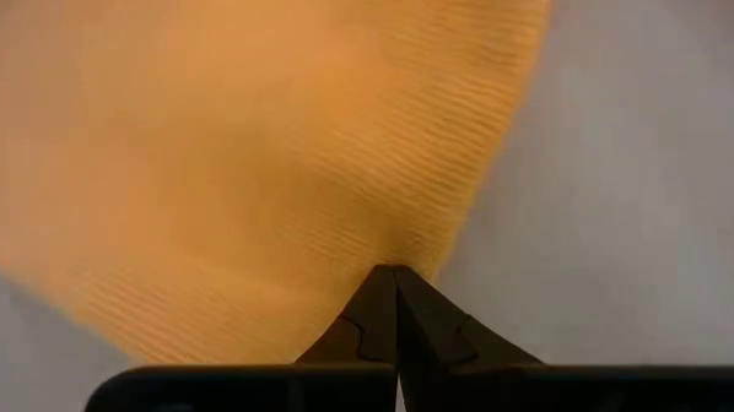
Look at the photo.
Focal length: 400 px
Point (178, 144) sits 12.2 cm from the camera.
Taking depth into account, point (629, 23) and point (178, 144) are 13.5 cm apart.
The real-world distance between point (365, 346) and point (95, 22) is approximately 13.8 cm.
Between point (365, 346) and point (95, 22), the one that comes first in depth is point (365, 346).
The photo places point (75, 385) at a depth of 12.2 cm.
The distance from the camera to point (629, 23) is 11.1 cm.
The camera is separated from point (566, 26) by 11.3 cm.
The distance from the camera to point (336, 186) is 11.4 cm.
